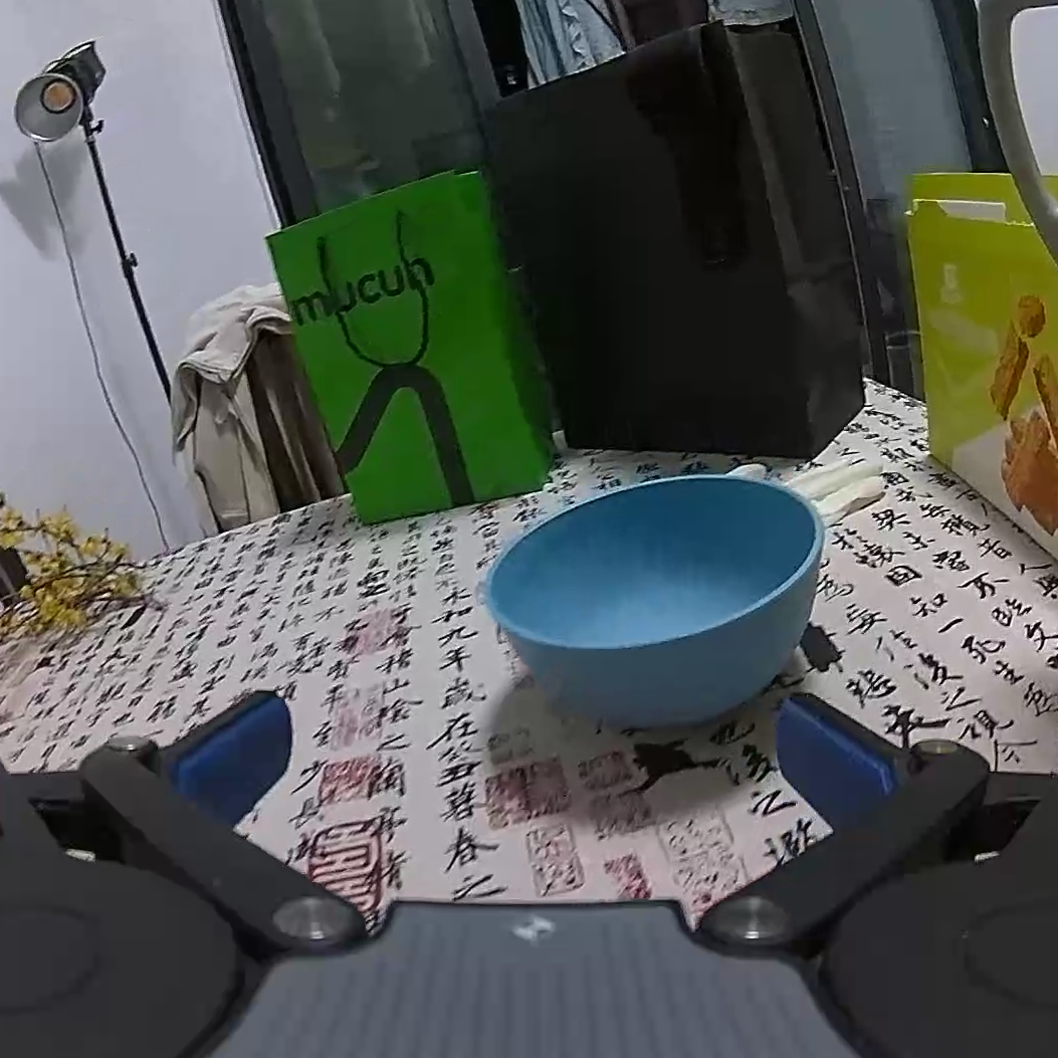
Could you tell me the width of the green paper bag near <415, 361>? No need to be exact.
Approximately 0.20 m
camera to the lime snack box distance pls
No need to be exact.
Approximately 0.35 m
Determine the distance from the green paper bag near <415, 361> to the black bag near <686, 250>. No need to be exact.
Approximately 0.24 m
